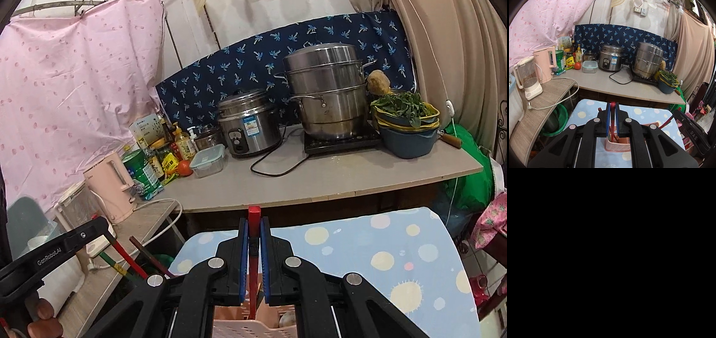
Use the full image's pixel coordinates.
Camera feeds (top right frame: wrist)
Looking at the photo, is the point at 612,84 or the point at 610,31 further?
the point at 610,31

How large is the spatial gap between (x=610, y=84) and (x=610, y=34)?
0.65 m

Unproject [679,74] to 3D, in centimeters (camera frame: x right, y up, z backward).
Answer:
(92.4, 12.2, -79.5)

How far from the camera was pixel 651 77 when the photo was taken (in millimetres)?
715

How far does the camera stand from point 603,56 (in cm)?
72.6

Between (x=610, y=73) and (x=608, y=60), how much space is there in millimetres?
129

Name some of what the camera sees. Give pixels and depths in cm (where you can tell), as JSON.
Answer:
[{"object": "grey counter", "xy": [607, 82], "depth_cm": 63.1}, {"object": "pink utensil basket", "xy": [619, 147], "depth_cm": 19.6}, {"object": "red chopstick", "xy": [612, 124]}]

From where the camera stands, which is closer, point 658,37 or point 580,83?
point 580,83

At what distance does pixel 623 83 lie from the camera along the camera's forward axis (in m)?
0.66

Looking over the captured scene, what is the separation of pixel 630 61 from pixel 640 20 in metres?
0.63

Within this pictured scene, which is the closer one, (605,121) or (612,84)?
(605,121)

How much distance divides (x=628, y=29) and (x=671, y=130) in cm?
107.3

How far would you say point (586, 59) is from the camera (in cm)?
87.6

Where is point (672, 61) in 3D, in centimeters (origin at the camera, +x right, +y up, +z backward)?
(80.1, 29.8, -81.8)

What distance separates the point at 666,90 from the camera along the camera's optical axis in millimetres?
623

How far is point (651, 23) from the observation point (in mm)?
784

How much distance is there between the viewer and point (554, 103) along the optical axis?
321mm

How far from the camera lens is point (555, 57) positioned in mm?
427
